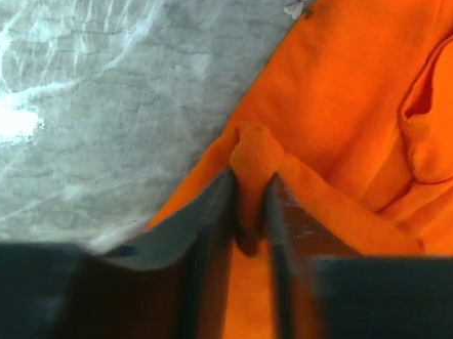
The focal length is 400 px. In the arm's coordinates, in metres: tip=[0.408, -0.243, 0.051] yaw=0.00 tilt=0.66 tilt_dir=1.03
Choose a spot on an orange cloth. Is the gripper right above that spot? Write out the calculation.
Orange cloth: pixel (421, 111)
Going straight down, the gripper lands at: (250, 179)
Error right in the picture: about 0.084 m
Error up in the picture: about 0.016 m
Picture right, in the arm's axes = (cos(yaw), sin(yaw)) = (cos(0.00), sin(0.00)) = (1.000, 0.000)
Picture up, in the arm's axes = (-sin(yaw), cos(yaw)) = (0.000, 1.000)
Move = error right * picture right + error up * picture up = 0.084 * (1.000, 0.000) + 0.016 * (0.000, 1.000) = (0.084, 0.016) m
New position = tip + move = (0.408, -0.243) + (0.084, 0.016) = (0.492, -0.227) m
Distance to move = sqrt(0.084^2 + 0.016^2) = 0.086 m
Lined up (within 0.02 m)? 0.086 >= 0.02, so no
